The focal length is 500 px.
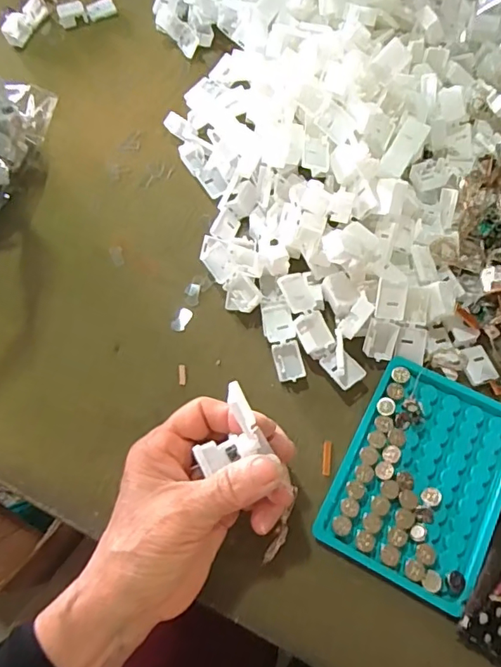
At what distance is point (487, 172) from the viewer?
37.4 centimetres

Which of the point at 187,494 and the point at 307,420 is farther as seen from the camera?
the point at 307,420

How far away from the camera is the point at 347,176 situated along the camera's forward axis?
0.362 metres

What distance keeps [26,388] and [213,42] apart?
0.359 meters

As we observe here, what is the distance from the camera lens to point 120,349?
14.07 inches

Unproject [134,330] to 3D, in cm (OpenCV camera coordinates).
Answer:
(-8.4, -0.2, 36.3)

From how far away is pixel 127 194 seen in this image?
41.4 centimetres

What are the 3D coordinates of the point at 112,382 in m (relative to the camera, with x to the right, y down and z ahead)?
(-0.096, 0.034, 0.347)

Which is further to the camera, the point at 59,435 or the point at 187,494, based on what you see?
the point at 59,435

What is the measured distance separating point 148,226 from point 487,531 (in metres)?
0.318

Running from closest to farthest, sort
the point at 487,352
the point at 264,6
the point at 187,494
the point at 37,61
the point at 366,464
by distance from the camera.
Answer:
the point at 187,494
the point at 366,464
the point at 487,352
the point at 264,6
the point at 37,61

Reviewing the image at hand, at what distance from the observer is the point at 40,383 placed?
34.9 cm

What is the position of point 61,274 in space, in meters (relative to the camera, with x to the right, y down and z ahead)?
(-0.144, -0.045, 0.382)

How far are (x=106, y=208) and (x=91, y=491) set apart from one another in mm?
221

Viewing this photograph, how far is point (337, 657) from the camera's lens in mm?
278

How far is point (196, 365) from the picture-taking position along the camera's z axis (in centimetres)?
35.3

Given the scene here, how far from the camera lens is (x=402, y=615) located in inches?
11.21

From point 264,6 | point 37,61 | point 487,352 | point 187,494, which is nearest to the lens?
point 187,494

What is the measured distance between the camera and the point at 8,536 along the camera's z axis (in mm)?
781

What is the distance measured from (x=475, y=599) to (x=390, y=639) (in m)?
0.053

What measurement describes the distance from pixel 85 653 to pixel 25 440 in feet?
0.459

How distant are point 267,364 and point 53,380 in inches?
5.91

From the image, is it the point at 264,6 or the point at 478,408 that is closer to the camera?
the point at 478,408
